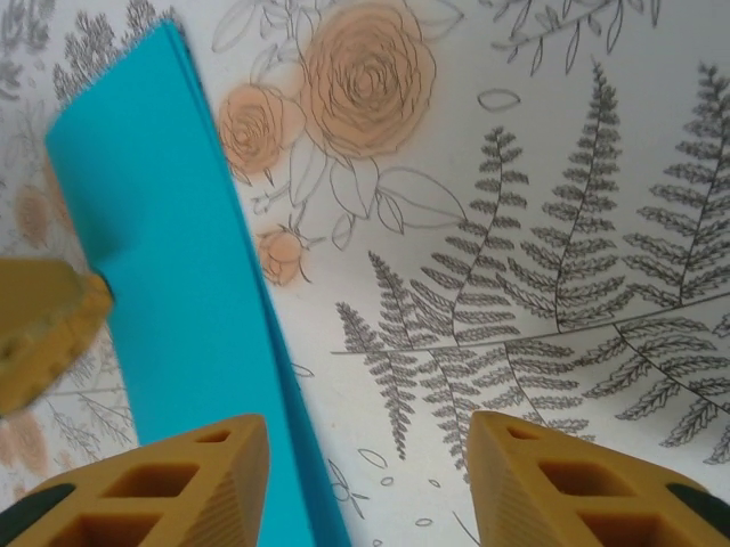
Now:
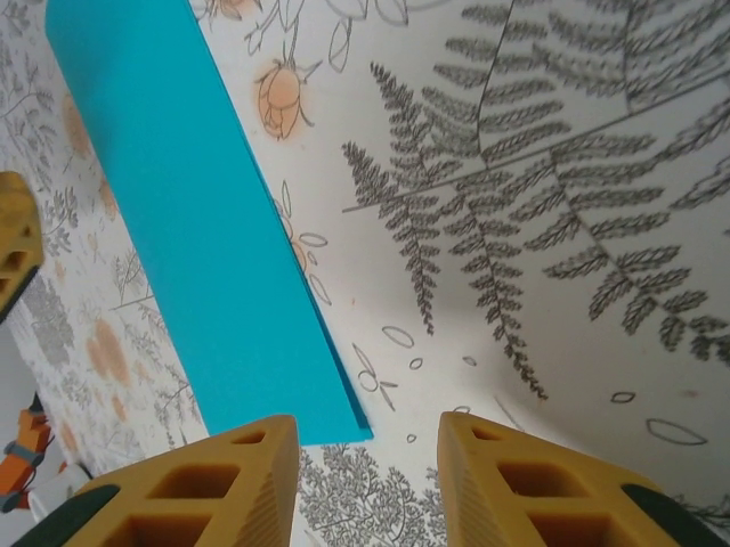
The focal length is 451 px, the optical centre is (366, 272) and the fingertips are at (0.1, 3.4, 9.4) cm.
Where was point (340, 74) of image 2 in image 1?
[341, 252]
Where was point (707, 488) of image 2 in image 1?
out of view
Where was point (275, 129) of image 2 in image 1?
[273, 276]
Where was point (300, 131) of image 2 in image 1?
[298, 284]
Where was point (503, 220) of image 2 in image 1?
[468, 384]
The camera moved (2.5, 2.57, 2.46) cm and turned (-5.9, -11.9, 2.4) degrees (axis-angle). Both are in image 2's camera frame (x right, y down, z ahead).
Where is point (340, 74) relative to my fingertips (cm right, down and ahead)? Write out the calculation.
In image 1: (341, 252)
Lens distortion: small
Without the rotation = (341, 252) rotated by (5.9, 11.9, -2.4) degrees = (434, 204)
Parallax in y = 204 - 74 = 130 px
Pixels from centre = 204 - 272 = -68 px
Depth = (focal length * move down - pixels from centre * move ahead) / parallax = (451 * 2.57 - (-68) * 2.46) / 130 = (1159.07 - (-167.28)) / 130 = 1326.35 / 130 = 10.2 cm
Right of the camera = (x - centre x) * depth / focal length = (340 - 366) * 10.2 / 451 = -0.6 cm
Down from the camera = (y - centre y) * depth / focal length = (74 - 272) * 10.2 / 451 = -4.5 cm
Offset = (right, down, depth) - fingertips = (-0.6, -4.5, 10.2) - (0.1, 3.4, 9.4) = (-0.7, -7.9, 0.8) cm
Between the fingers? no
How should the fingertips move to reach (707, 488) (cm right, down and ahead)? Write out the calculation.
In image 1: out of view, so can't triangulate
Estimated depth ≈ 7.7 cm
Right of the camera = (x - centre x) * depth / focal length = (707 - 366) * 7.7 / 451 = 5.8 cm
Down from the camera = (y - centre y) * depth / focal length = (488 - 272) * 7.7 / 451 = 3.7 cm
Offset = (right, down, depth) - fingertips = (5.8, 3.7, 7.7) - (0.1, 3.4, 9.4) = (5.7, 0.3, -1.7) cm
Between the fingers? no
